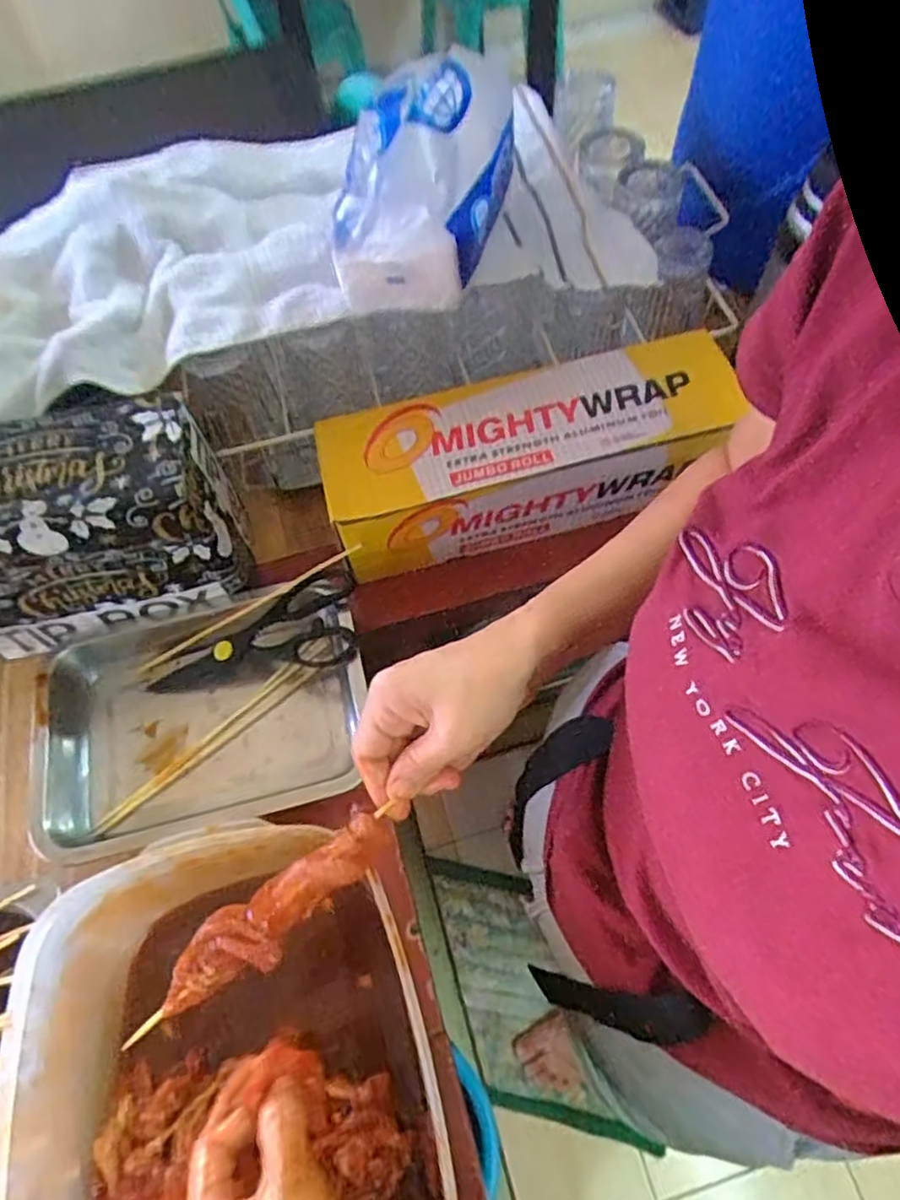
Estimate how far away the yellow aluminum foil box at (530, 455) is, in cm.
60.6
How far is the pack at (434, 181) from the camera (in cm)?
52.4
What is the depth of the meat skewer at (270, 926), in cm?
35.7
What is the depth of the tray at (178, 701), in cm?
54.7
